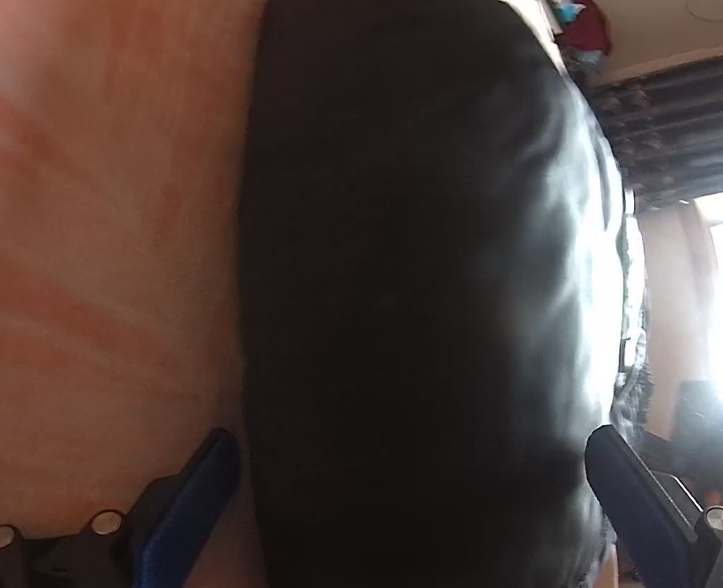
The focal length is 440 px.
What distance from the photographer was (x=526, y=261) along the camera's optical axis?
0.331 feet

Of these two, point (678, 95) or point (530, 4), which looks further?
point (678, 95)

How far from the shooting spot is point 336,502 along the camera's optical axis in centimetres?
9.2

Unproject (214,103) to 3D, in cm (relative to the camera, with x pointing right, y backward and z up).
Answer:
(-4.7, -12.0, 5.9)

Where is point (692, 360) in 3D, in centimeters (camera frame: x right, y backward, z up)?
(195.0, -200.8, -38.8)

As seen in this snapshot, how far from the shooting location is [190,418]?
0.330ft

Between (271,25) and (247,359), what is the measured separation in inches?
4.21

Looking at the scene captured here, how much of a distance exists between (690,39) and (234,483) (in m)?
3.253

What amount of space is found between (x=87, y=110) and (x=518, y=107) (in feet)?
0.377

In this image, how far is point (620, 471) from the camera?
83 mm

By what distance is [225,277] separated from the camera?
0.117 metres

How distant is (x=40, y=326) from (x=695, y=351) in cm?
282.1

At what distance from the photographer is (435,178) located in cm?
9.5

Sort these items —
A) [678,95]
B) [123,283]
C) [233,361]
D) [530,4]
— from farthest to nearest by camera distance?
[678,95] → [530,4] → [233,361] → [123,283]

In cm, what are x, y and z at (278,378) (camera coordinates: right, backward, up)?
(-1.9, -9.9, -1.9)

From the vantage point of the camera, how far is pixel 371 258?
95 mm

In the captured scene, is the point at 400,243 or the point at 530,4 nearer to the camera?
the point at 400,243

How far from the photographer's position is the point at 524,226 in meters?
0.102

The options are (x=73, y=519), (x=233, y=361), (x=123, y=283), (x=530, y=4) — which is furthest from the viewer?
(x=530, y=4)

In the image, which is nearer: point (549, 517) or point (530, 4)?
point (549, 517)

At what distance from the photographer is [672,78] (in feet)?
6.714

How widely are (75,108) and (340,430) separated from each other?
0.338ft
